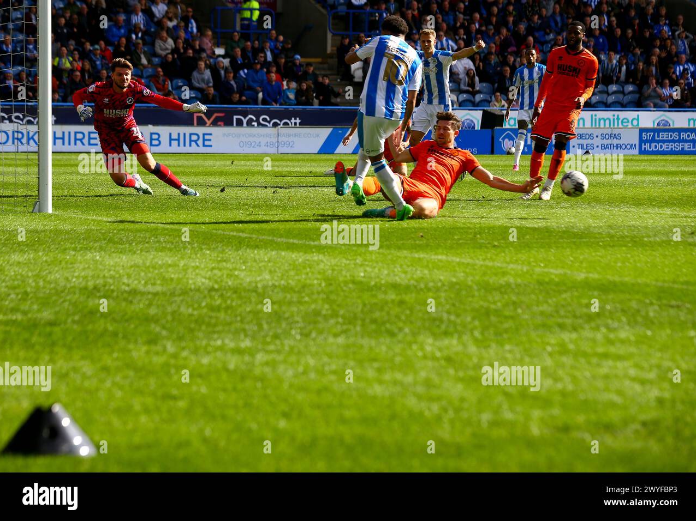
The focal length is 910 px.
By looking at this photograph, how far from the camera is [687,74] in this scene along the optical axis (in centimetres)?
3322

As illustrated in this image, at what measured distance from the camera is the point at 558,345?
4349 millimetres

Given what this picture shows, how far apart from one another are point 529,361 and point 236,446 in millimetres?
1562

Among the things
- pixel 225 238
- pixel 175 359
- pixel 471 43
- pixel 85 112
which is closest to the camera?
pixel 175 359

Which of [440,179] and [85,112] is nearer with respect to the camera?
[440,179]

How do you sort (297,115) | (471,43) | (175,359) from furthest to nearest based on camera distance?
(471,43), (297,115), (175,359)

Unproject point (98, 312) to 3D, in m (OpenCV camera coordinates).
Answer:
(-1.37, 0.29, 5.01)

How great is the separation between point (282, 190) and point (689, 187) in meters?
6.71

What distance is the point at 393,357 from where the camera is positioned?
13.6ft

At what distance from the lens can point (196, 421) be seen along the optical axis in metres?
3.31

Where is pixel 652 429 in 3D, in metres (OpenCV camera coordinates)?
(1.08, 0.60, 3.23)

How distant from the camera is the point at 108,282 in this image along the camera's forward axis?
5.92m

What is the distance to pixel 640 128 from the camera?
28590 millimetres

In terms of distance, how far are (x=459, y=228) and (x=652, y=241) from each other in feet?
5.87

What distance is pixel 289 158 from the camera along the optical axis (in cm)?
2361

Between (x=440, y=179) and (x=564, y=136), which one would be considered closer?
(x=440, y=179)

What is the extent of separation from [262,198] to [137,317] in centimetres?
752

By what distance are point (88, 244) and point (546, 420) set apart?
5.31 meters

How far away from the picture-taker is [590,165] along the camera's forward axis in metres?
22.8

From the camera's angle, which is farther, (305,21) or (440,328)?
(305,21)

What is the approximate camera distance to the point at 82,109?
11.5 meters

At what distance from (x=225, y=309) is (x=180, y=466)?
225cm

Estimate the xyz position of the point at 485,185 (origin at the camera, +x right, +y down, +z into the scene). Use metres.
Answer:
(2.37, -1.30, 15.75)
